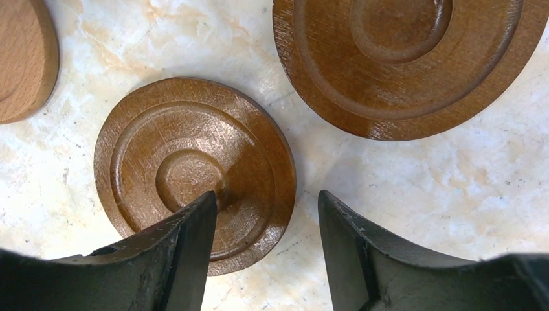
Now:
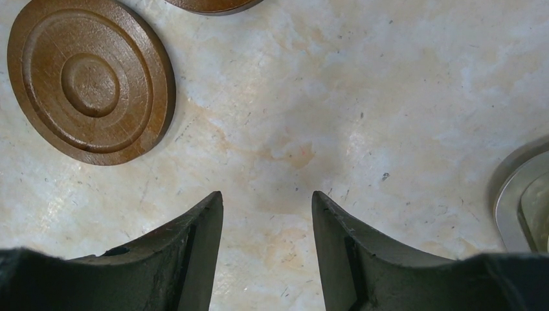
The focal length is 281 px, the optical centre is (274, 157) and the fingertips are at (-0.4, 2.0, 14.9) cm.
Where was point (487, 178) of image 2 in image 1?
out of view
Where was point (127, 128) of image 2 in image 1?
[226, 239]
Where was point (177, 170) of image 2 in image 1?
[270, 284]
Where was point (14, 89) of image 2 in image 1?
[96, 175]
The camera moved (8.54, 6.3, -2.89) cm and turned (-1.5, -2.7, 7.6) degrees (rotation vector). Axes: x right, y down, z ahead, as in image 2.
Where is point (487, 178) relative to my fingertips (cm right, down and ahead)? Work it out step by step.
In image 1: out of view, so can't triangulate
Estimated depth ≈ 17.7 cm
Right of the camera ≈ 13.6 cm
Down from the camera ≈ 1.4 cm
From the fingertips = (right, down, depth) - fingertips = (13.6, 1.4, 17.7) - (-0.4, 2.0, 14.9) = (14.0, -0.6, 2.8) cm
Is that point where the fingertips would close? no
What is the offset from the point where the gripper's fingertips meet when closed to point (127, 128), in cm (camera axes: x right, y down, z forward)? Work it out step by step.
In image 1: (226, 239)
Lens distortion: small
Without the rotation = (226, 239) rotated by (1.5, 2.7, -7.6) degrees = (250, 235)
Disparity in x = 250 - 127 = 123 px
Pixels from centre = 250 - 274 = -24 px
Depth = (focal length × move right - pixels from centre × move ahead) / disparity = (281 × 8.54 - (-24) × (-2.89)) / 123 = (2399.74 - 69.36) / 123 = 2330.38 / 123 = 18.9 cm
Right of the camera = (x - centre x) × depth / focal length = (127 - 274) × 18.9 / 281 = -9.9 cm
Down from the camera = (y - centre y) × depth / focal length = (128 - 157) × 18.9 / 281 = -2.0 cm
From the fingertips = (right, down, depth) - fingertips = (-9.9, -2.0, 18.9) - (-0.4, 2.0, 14.9) = (-9.5, -4.0, 4.0) cm
Is that point where the fingertips would close? no
